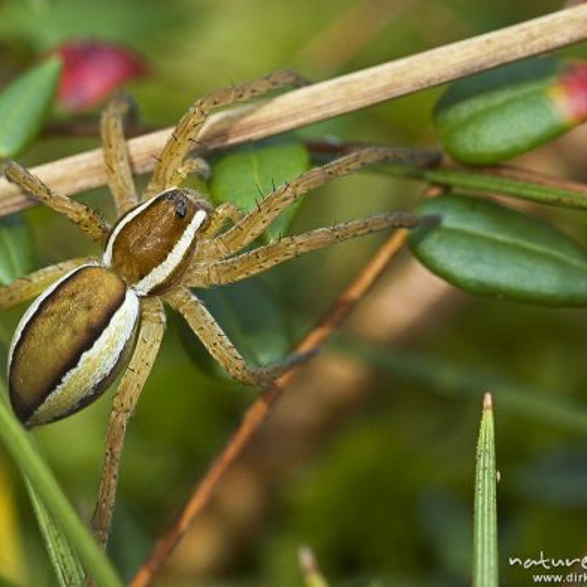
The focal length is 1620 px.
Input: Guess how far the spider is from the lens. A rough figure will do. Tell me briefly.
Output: Roughly 11cm.
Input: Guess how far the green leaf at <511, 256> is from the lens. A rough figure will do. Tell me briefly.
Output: Roughly 9cm.
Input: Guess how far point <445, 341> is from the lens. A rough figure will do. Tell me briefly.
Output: Roughly 14cm.
